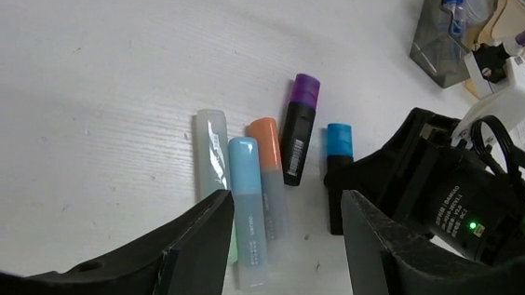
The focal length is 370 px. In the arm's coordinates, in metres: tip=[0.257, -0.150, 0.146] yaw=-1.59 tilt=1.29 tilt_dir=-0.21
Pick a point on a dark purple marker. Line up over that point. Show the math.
Dark purple marker: pixel (301, 112)
Where the gripper would land: (185, 236)
Offset right in the picture ≈ 0.087 m
Offset up in the picture ≈ 0.114 m
Picture right, in the arm's axes = (cos(yaw), sin(yaw)) = (cos(-1.59), sin(-1.59)) = (-0.019, -1.000)
Picture up, in the arm's axes = (-sin(yaw), cos(yaw)) = (1.000, -0.019)
Move = offset right × picture right + offset up × picture up = 0.087 × (-0.019, -1.000) + 0.114 × (1.000, -0.019) = (0.112, -0.089) m
Target = tip + move = (0.257, -0.150) + (0.112, -0.089) = (0.369, -0.239) m
Length of the move = √(0.112² + (-0.089)²) = 0.143 m
Lined up to begin with (within 0.02 m)? 0.143 ≥ 0.02, so no
